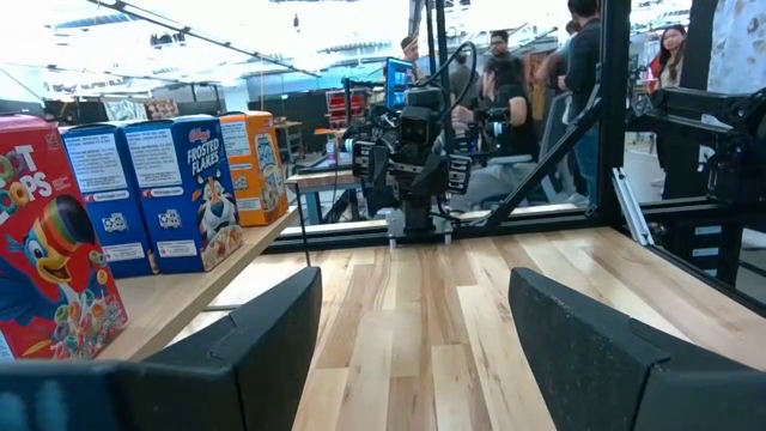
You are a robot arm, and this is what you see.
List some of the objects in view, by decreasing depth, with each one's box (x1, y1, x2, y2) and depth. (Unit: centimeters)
1. orange cereal box: [220, 111, 288, 226], 38.6 cm
2. blue cereal box: [124, 115, 243, 273], 29.4 cm
3. blue cereal box: [63, 123, 158, 278], 29.3 cm
4. red cereal box: [0, 115, 127, 362], 19.1 cm

